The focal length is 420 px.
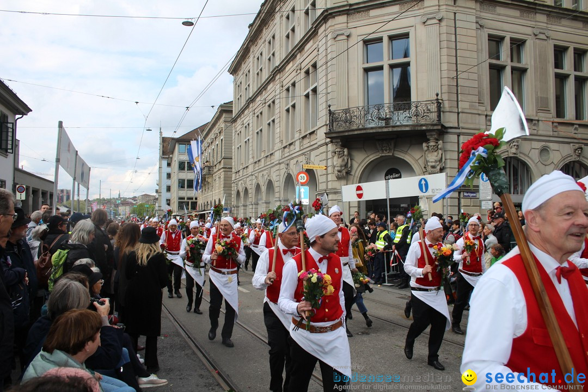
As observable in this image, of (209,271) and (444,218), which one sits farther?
(444,218)

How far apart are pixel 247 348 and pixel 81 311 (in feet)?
13.4

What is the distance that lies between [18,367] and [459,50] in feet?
65.3

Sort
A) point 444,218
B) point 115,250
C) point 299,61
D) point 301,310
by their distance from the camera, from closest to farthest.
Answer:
point 301,310 < point 115,250 < point 444,218 < point 299,61

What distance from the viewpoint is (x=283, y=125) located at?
29219mm

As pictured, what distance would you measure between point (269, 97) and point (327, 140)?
1214cm

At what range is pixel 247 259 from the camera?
19281 millimetres

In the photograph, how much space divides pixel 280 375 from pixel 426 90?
57.4 ft

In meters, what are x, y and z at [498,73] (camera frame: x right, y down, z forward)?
(10.07, -6.05, 20.73)

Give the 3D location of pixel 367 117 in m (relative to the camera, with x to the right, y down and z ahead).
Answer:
(3.57, -3.78, 20.34)

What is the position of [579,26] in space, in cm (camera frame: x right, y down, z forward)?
(1474, -872, 2172)

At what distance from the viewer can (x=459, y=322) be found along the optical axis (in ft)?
25.1

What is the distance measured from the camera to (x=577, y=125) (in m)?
21.3

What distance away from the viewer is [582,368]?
73.4 inches

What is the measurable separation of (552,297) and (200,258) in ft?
26.6

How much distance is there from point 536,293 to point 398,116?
18659 mm

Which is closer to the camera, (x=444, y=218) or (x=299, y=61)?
(x=444, y=218)

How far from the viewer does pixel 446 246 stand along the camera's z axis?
20.8 feet

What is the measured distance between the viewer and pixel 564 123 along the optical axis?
20984mm

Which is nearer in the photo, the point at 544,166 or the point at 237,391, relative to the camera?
the point at 237,391

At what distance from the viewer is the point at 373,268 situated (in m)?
14.4

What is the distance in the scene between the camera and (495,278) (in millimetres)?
1916

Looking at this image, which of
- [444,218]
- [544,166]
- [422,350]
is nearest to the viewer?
[422,350]
